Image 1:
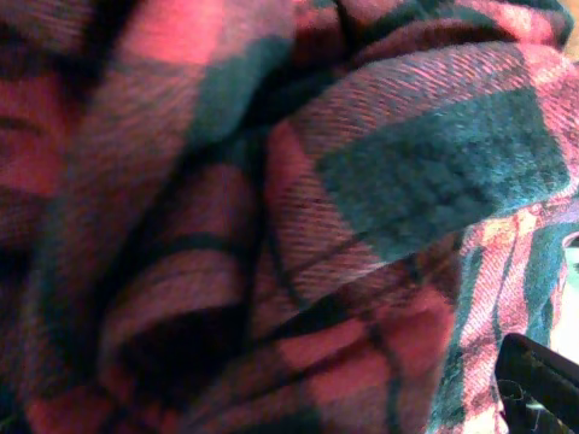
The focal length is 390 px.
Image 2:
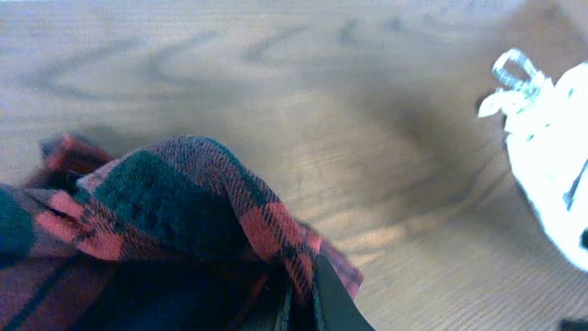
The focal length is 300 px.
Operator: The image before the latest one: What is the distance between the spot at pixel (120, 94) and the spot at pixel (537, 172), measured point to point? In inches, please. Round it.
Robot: 3
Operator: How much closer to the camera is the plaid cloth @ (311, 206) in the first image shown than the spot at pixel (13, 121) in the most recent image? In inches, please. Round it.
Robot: 7
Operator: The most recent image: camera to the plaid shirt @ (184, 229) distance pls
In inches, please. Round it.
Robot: 6
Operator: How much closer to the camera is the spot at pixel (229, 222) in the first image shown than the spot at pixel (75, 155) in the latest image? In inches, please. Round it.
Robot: 6
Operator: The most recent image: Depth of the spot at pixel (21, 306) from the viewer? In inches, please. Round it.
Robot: 7
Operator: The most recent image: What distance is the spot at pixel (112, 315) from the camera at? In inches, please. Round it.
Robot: 7
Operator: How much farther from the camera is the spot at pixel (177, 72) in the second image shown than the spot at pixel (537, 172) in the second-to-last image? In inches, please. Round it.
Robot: 9
